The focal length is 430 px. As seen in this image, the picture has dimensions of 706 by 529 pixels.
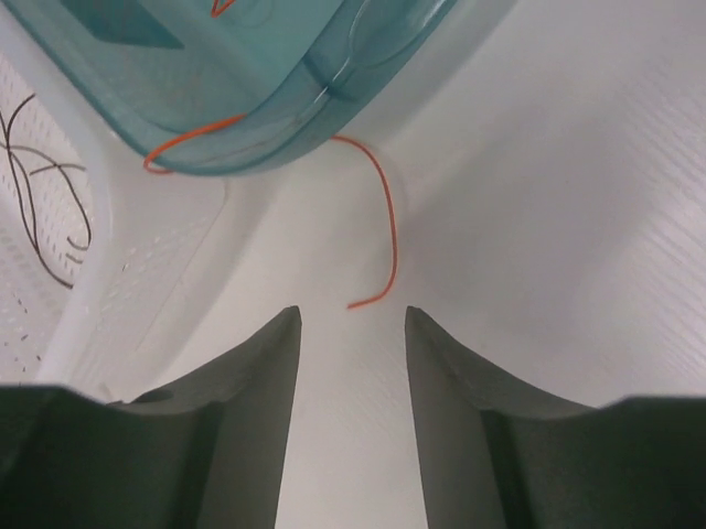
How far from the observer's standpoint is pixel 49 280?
36.9cm

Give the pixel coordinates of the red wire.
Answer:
[392,220]

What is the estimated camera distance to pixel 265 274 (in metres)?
0.28

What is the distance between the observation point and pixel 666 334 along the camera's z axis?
17.9 centimetres

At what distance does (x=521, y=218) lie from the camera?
0.20 metres

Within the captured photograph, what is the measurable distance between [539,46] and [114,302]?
22.7cm

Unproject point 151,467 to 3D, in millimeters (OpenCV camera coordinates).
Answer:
(-24, 24, 50)

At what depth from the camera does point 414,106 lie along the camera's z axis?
0.21 m

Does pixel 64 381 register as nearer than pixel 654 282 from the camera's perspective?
No

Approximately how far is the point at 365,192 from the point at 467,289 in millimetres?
74

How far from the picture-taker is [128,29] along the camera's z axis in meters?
0.21

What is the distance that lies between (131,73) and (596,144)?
203mm

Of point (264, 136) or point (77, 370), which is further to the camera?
point (77, 370)

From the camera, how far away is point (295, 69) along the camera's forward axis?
0.14 meters

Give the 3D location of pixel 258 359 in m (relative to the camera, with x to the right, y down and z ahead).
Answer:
(-0.021, 0.020, 0.094)

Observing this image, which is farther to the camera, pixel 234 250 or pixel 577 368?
pixel 234 250

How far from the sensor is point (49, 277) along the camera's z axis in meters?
0.37

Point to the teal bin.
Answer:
[254,99]

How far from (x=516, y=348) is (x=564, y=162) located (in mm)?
89
